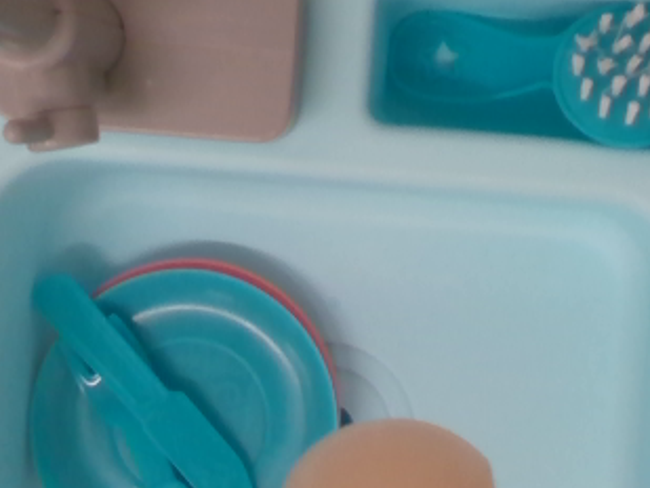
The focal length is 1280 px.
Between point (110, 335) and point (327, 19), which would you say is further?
point (110, 335)

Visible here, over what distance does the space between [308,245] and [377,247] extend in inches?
0.90

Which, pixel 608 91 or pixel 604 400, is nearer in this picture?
pixel 608 91

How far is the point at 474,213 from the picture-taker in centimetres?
41.6

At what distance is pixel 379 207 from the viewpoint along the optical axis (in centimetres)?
41.9

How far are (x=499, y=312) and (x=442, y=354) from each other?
23 mm

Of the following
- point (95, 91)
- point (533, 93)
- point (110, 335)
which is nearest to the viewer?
point (95, 91)

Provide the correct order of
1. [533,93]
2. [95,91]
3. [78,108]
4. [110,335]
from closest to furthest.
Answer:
[78,108]
[95,91]
[533,93]
[110,335]

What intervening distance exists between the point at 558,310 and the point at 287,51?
0.443 ft

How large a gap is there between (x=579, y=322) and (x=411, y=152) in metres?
0.10

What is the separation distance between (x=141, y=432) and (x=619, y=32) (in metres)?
0.20

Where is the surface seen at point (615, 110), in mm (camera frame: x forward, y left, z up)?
(346, -79, 36)

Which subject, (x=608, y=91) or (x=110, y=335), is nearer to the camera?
(x=608, y=91)

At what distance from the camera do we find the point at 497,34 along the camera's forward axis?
379 mm

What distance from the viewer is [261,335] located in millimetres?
413

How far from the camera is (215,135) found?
346 mm

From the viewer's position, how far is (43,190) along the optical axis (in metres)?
0.39

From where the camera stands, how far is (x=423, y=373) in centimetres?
42.2

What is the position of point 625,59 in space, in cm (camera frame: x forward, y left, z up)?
(34.7, -8.2, 5.0)

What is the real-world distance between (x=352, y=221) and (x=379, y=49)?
71mm

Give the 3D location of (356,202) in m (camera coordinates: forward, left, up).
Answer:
(0.420, -0.010, 0.013)

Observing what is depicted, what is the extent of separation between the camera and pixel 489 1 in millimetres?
367

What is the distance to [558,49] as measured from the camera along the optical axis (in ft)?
1.17
